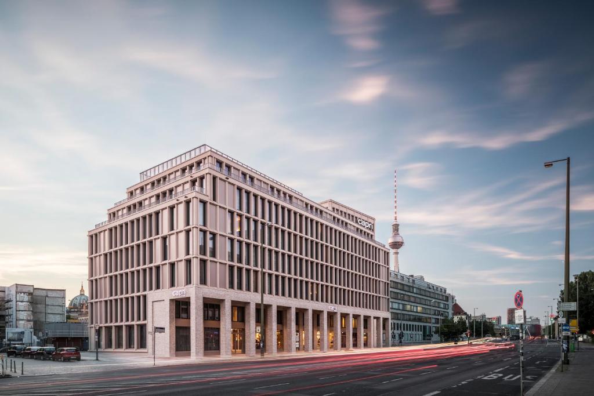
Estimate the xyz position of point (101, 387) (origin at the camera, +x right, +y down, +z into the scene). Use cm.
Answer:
(-925, 893, 2408)

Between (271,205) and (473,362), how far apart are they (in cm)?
3995

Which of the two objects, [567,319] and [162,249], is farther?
[162,249]

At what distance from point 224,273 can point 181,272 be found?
5732mm

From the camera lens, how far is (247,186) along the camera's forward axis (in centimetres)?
7244

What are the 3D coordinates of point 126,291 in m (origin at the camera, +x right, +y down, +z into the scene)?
(-25.41, 13.89, 75.81)

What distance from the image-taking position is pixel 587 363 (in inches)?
1538

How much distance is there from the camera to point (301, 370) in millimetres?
34594

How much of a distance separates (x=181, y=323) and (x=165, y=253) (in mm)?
9509

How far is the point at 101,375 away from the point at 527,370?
28328 millimetres

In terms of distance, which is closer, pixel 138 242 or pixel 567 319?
pixel 567 319

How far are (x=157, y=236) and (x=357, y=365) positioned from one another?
125 ft

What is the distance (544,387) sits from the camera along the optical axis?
2227 centimetres

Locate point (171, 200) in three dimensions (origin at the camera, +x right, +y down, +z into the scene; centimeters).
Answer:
(-1634, 38, 6631)

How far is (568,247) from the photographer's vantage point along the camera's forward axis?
30.8m

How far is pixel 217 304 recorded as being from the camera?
6806 cm

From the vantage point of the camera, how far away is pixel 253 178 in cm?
7969

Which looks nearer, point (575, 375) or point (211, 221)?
point (575, 375)

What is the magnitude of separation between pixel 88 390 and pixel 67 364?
30802 millimetres

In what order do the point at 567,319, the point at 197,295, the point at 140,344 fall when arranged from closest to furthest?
the point at 567,319
the point at 197,295
the point at 140,344

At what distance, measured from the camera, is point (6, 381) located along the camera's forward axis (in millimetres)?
29109

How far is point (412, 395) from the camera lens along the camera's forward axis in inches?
812

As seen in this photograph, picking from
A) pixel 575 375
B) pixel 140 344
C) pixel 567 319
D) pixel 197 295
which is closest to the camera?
pixel 575 375
